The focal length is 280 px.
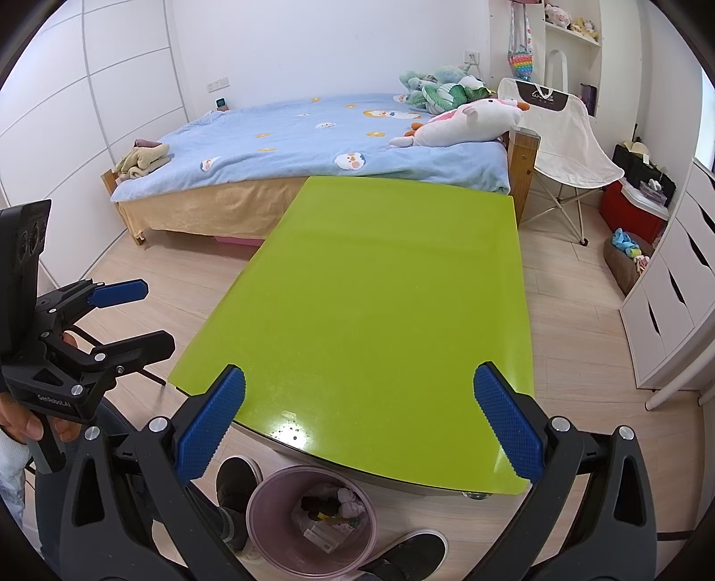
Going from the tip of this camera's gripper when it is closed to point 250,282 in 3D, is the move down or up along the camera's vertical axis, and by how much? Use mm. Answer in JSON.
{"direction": "up", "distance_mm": 48}

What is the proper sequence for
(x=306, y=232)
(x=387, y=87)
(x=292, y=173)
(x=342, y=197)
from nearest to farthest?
1. (x=306, y=232)
2. (x=342, y=197)
3. (x=292, y=173)
4. (x=387, y=87)

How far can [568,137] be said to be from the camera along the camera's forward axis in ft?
3.029

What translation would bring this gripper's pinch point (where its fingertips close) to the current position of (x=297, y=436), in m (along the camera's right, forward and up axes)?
(-0.063, 0.123, -0.116)

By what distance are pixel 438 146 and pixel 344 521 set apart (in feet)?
2.987

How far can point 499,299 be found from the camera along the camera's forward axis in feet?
1.167

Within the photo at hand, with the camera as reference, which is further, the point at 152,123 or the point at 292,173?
the point at 152,123

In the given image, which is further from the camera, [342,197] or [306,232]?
[342,197]

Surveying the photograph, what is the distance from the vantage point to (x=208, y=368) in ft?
1.035

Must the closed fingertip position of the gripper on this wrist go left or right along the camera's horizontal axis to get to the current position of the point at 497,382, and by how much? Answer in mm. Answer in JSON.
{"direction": "right", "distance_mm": 51}

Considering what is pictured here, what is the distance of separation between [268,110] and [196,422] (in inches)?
78.07

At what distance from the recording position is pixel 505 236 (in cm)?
45.0

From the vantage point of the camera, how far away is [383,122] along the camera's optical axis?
0.974 m

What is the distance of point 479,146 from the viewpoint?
575 mm

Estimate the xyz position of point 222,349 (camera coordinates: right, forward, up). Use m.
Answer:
(-0.182, 0.335, -0.080)

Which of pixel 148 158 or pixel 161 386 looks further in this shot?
pixel 148 158

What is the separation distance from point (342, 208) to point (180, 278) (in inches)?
36.93

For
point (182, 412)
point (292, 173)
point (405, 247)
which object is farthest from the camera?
point (292, 173)

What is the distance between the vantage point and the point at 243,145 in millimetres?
936

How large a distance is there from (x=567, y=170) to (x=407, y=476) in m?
1.317

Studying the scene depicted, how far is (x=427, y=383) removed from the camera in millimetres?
284

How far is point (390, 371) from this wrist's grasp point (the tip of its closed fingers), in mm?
182

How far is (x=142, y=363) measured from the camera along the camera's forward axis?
0.113 meters

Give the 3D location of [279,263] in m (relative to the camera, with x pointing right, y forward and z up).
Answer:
(-0.130, 0.448, 0.045)

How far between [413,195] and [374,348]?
1.199 ft

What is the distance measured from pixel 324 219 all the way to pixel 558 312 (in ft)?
2.688

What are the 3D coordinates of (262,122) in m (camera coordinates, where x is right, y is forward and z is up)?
(-0.522, 1.248, 0.923)
